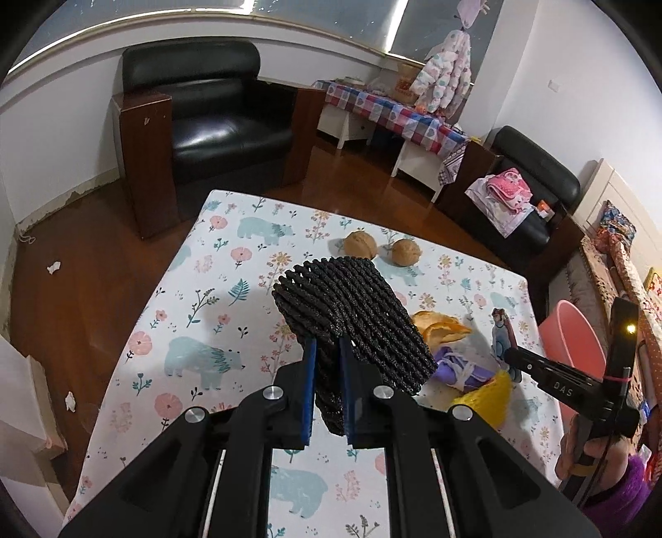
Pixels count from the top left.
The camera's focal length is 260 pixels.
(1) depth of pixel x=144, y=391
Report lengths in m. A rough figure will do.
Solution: 0.14m
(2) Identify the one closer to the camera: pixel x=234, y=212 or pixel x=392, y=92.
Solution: pixel x=234, y=212
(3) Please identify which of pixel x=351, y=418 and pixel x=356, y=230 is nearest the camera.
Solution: pixel x=351, y=418
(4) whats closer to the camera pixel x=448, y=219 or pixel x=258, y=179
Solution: pixel x=258, y=179
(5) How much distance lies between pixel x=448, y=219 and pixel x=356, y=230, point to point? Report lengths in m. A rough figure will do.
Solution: 1.47m
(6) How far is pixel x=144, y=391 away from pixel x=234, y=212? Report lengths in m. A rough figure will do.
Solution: 0.23m
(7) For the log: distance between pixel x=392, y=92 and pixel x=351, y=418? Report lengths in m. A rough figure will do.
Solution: 2.23m
